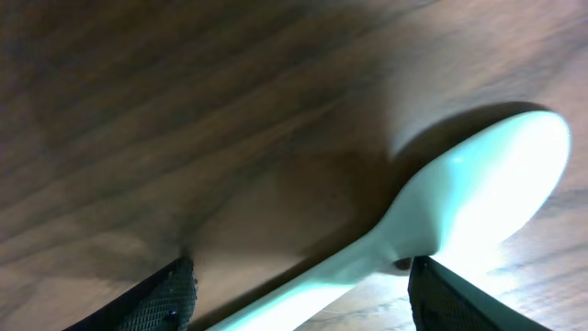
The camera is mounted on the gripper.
The point at 198,211 lies at roughly 8.7 centimetres from the camera.
From the camera's viewpoint, the farther of the point at 321,315 and the point at 310,182 is the point at 321,315.
The depth of the point at 175,233 is 9.0 centimetres.
